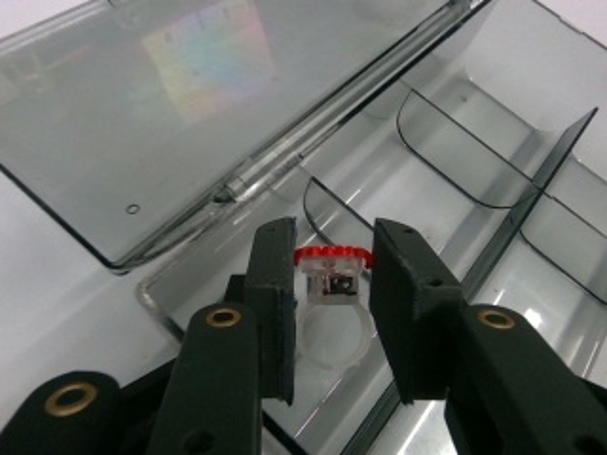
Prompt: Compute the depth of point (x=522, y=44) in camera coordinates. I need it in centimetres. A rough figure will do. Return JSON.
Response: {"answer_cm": 17}

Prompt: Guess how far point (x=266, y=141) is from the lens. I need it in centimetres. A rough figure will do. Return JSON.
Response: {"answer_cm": 16}

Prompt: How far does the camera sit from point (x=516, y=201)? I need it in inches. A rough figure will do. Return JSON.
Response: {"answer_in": 6}

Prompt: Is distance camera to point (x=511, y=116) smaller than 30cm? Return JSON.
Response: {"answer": true}

